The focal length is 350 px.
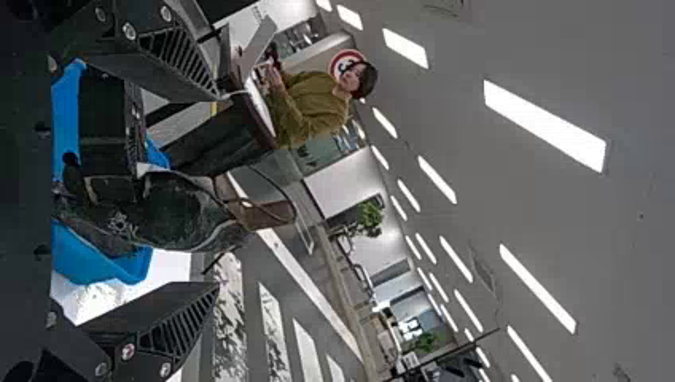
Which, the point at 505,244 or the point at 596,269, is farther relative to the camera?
the point at 505,244

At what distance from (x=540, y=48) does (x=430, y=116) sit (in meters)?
2.656

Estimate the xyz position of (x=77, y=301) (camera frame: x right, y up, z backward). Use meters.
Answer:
(-0.336, -0.142, -0.433)

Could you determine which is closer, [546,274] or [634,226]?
[634,226]

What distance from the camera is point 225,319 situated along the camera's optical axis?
7.748ft

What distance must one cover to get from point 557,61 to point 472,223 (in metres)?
3.432

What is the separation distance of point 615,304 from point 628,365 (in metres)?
0.726

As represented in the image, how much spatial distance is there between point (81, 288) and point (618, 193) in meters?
2.898

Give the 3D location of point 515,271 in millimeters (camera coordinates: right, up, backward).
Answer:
(2325, -1109, -4647)

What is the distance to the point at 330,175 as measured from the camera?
370.10 inches

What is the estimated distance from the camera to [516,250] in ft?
14.195

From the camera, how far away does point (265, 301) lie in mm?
3244

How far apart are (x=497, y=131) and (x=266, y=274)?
282.3 cm

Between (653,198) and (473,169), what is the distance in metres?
2.452

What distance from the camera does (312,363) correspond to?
3676 millimetres

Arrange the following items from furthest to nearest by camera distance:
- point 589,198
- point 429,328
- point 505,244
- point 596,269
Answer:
point 429,328 → point 505,244 → point 596,269 → point 589,198

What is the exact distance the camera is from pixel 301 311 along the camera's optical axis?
4.251m

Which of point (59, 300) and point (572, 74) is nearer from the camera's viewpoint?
point (59, 300)

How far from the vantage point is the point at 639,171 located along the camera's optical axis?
2.078 meters

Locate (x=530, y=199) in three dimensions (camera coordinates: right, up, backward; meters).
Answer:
(1.907, -0.105, -3.490)

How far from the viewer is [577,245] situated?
3050 millimetres

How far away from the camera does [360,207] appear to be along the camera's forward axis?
9306 mm

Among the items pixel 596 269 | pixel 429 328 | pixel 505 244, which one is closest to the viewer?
pixel 596 269
